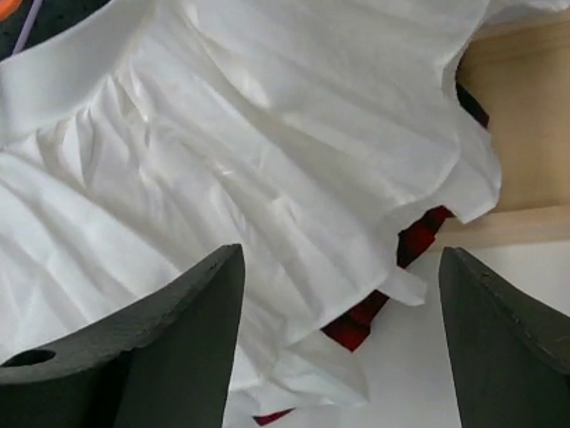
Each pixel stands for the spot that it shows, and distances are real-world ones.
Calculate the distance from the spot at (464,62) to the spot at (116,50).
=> ~0.471 m
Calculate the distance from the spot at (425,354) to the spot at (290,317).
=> ~0.298 m
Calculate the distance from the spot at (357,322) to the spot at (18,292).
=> ~0.377 m
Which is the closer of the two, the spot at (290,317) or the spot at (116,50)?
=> the spot at (116,50)
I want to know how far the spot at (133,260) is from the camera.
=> ~0.235 m
